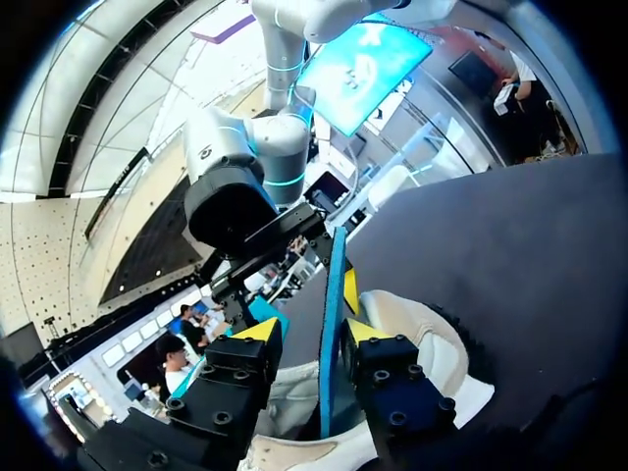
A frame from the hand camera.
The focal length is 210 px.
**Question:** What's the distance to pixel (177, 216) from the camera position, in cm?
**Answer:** 588 cm

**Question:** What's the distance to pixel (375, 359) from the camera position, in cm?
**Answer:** 7 cm

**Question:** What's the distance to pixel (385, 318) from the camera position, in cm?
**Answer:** 10 cm

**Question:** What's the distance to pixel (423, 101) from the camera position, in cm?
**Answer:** 205 cm

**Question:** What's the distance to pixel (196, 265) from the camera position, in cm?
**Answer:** 696 cm

